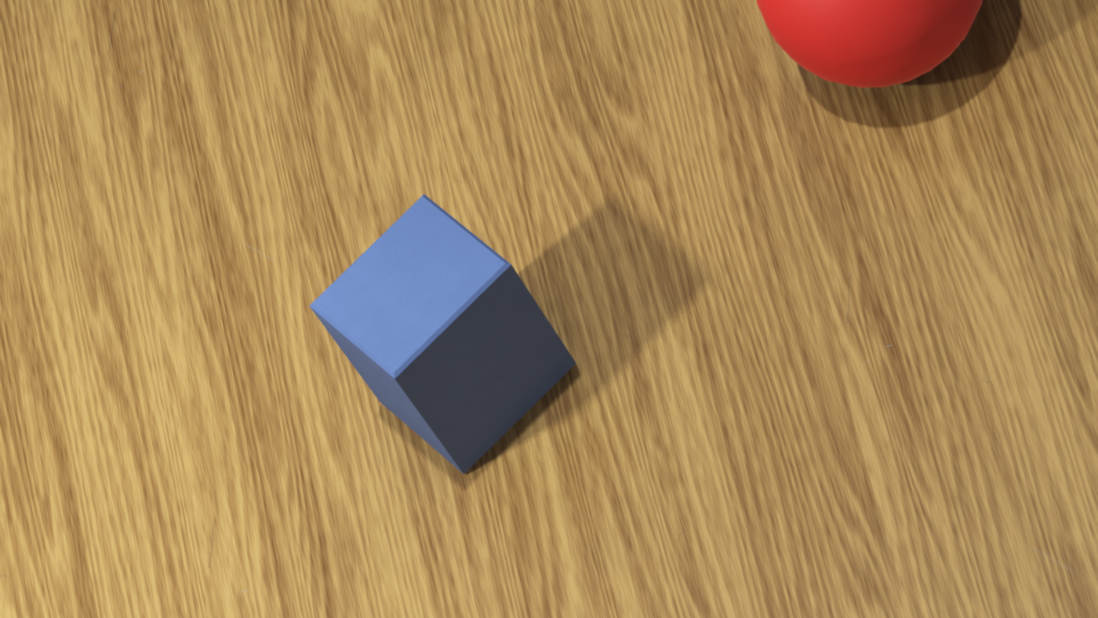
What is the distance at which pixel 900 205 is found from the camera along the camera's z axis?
1.656 meters

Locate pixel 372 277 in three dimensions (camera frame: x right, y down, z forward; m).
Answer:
(-0.063, -0.011, 1.629)

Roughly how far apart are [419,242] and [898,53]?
0.603 feet

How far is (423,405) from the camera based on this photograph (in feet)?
5.321

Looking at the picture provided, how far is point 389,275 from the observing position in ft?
5.336

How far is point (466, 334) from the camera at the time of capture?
5.303 ft

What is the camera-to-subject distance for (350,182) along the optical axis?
1.748 meters

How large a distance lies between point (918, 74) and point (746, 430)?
5.78 inches

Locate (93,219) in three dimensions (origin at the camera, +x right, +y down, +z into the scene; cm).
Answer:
(-17.7, -3.5, 178.2)

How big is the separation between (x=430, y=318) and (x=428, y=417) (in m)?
0.039

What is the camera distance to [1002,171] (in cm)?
164.9

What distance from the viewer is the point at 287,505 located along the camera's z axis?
1680 millimetres

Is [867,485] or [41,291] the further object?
[41,291]

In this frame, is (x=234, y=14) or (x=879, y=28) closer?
(x=879, y=28)

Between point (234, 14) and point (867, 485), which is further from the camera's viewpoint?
point (234, 14)

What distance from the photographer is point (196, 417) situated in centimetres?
171.5

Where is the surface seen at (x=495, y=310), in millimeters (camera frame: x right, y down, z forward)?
(-19, 0, 1620)

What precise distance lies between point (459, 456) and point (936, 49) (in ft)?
0.737

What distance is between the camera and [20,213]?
70.73 inches

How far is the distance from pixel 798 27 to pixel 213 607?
298mm

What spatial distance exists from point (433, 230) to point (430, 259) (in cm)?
1.2
